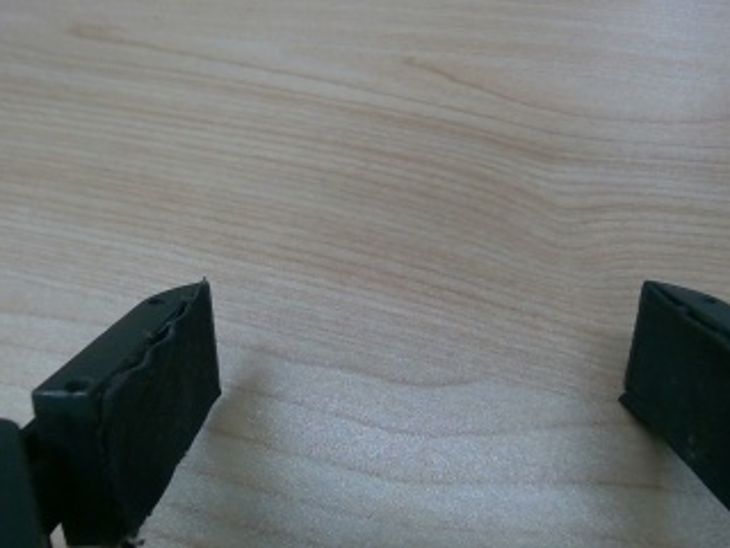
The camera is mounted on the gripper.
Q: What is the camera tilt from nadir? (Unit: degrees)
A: 30
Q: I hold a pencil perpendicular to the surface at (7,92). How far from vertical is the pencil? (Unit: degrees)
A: 0
